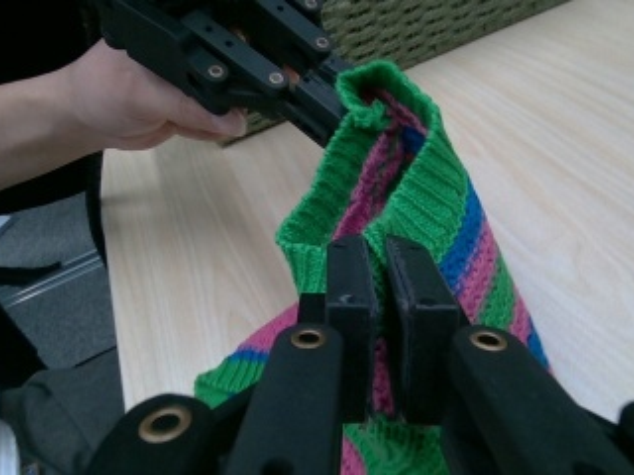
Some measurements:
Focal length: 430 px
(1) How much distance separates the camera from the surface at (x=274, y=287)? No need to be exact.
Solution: Depth: 26 cm.
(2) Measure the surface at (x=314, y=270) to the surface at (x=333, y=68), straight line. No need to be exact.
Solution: Roughly 10 cm.
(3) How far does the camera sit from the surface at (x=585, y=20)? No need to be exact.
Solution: 37 cm from the camera.
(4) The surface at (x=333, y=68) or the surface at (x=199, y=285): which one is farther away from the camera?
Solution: That's the surface at (x=199, y=285).
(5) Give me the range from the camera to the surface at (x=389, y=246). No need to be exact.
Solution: The surface at (x=389, y=246) sits about 10 cm away.
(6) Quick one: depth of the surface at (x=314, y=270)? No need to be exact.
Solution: Depth: 11 cm.
